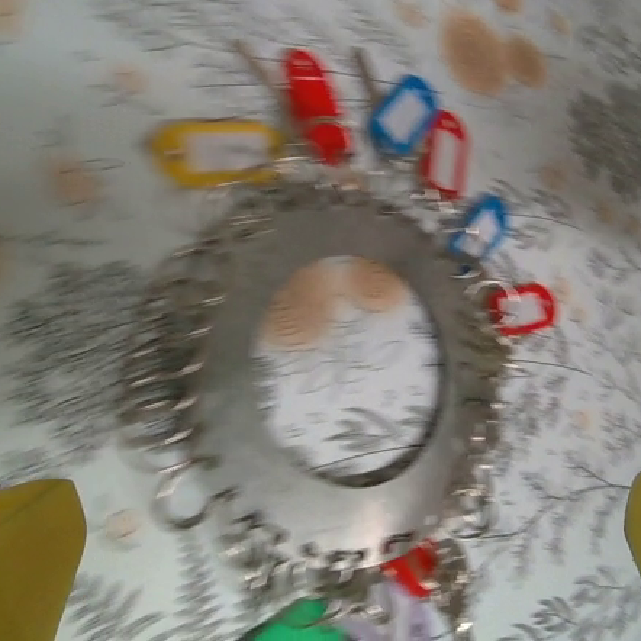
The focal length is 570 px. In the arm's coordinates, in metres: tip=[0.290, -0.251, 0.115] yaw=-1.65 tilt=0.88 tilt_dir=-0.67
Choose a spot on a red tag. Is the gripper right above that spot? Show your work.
Red tag: at (316, 115)
Where the gripper would land: (171, 471)
Gap right in the picture ≈ 0.046 m
Gap up in the picture ≈ 0.133 m
Picture right, in the arm's axes = (cos(yaw), sin(yaw)) = (cos(-1.65), sin(-1.65)) = (-0.079, -0.997)
Picture up, in the arm's axes = (-sin(yaw), cos(yaw)) = (0.997, -0.079)
Move = gap right · picture right + gap up · picture up = 0.046 · (-0.079, -0.997) + 0.133 · (0.997, -0.079) = (0.129, -0.056) m
New position = tip + move = (0.290, -0.251) + (0.129, -0.056) = (0.419, -0.307) m
Distance to move = √(0.129² + (-0.056)²) = 0.141 m
Lined up (within 0.02 m)? 0.141 ≥ 0.02, so no
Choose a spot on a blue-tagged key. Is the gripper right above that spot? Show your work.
Blue-tagged key: at (400, 119)
Where the gripper would land: (171, 471)
Gap right in the picture ≈ 0.091 m
Gap up in the picture ≈ 0.148 m
Picture right, in the arm's axes = (cos(yaw), sin(yaw)) = (cos(-1.65), sin(-1.65)) = (-0.079, -0.997)
Picture up, in the arm's axes = (-sin(yaw), cos(yaw)) = (0.997, -0.079)
Move = gap right · picture right + gap up · picture up = 0.091 · (-0.079, -0.997) + 0.148 · (0.997, -0.079) = (0.140, -0.102) m
New position = tip + move = (0.290, -0.251) + (0.140, -0.102) = (0.430, -0.353) m
Distance to move = √(0.140² + (-0.102)²) = 0.173 m
Lined up (within 0.02 m)? 0.173 ≥ 0.02, so no
